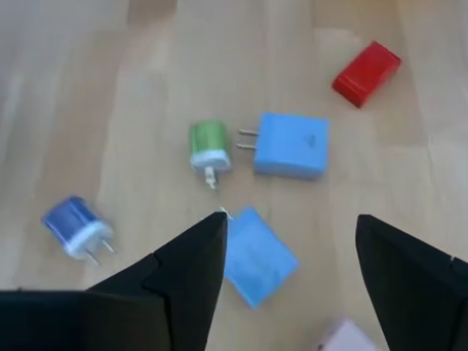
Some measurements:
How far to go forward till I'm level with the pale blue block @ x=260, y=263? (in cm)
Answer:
approx. 9.5 centimeters
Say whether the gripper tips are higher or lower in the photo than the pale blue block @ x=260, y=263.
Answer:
higher
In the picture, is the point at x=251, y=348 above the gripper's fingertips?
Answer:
no
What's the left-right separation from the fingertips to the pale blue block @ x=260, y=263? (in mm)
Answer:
left 10 millimeters
